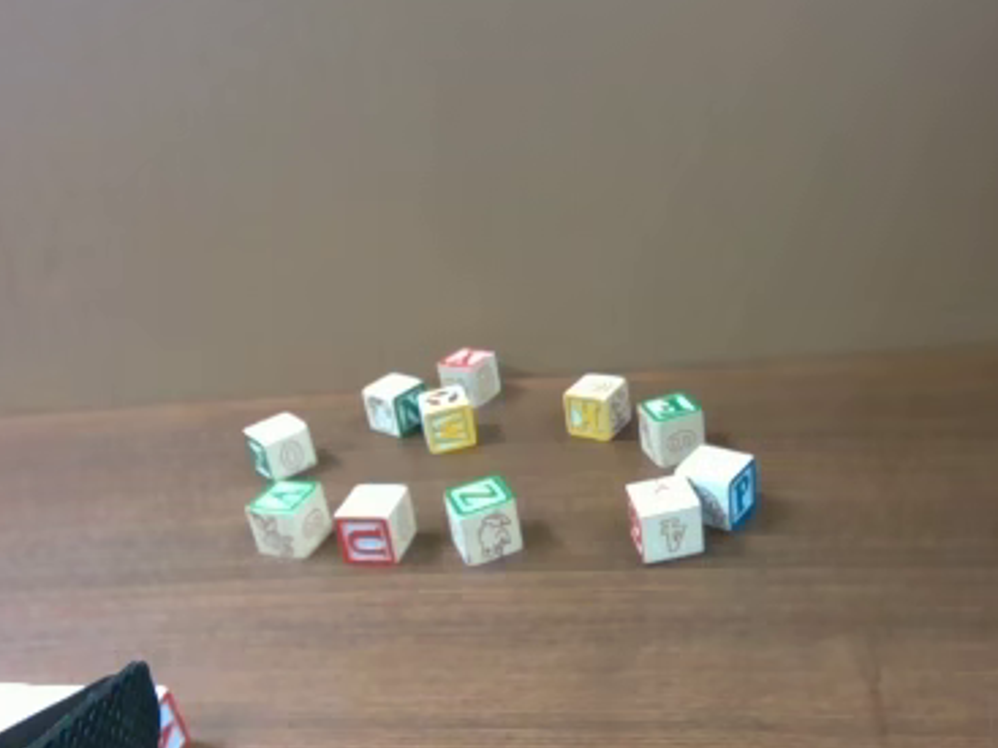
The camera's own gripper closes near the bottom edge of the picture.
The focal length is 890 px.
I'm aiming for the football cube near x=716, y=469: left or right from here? right
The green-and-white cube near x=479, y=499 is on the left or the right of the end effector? left
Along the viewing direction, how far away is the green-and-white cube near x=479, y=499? 44.2 centimeters
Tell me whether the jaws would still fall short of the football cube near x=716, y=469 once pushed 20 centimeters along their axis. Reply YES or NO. YES
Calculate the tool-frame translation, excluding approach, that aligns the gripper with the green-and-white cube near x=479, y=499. 5.4 centimeters left, then 15.9 centimeters down
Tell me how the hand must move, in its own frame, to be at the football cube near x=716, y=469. 6.4 centimeters right, then 14.5 centimeters down, then 31.6 centimeters forward
